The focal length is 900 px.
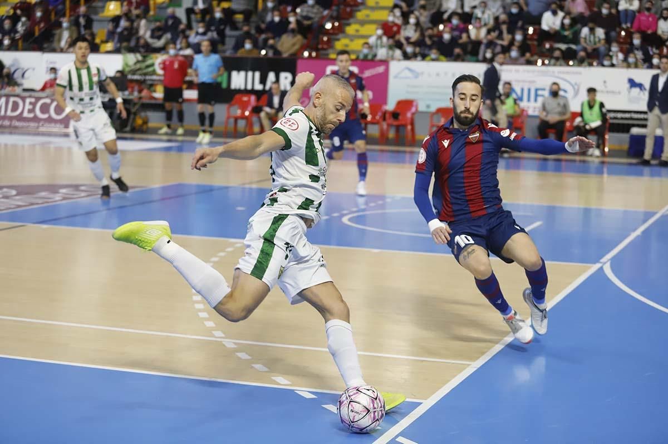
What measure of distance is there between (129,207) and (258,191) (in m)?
2.76

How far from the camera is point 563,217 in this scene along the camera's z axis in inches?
489

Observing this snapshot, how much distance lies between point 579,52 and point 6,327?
19147mm

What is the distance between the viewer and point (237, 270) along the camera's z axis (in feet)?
16.2

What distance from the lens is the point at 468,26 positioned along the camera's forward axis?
79.5 ft

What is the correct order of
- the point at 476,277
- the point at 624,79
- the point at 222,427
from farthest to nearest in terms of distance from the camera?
the point at 624,79 → the point at 476,277 → the point at 222,427

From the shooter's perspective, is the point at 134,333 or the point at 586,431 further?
the point at 134,333

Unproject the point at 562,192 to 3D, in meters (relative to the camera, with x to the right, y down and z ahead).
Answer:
(3.81, -0.49, 15.06)

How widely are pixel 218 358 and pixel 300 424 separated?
132cm

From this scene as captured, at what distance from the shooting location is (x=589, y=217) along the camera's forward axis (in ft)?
40.9

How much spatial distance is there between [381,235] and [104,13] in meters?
23.5

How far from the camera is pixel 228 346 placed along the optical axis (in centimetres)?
610

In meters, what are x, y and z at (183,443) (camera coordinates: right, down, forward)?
(-0.72, 1.06, 4.33)

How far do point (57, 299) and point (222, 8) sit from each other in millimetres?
22029

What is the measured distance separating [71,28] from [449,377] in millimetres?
27050

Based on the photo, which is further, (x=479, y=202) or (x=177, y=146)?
(x=177, y=146)

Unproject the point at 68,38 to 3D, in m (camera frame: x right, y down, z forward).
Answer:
(-8.68, -6.00, 29.53)

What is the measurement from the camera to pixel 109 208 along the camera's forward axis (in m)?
12.1

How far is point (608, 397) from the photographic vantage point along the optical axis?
205 inches

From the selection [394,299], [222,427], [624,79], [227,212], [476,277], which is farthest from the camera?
[624,79]

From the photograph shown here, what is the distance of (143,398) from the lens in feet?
16.2

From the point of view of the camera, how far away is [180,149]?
21.3 metres

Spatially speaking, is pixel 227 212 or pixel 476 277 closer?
pixel 476 277
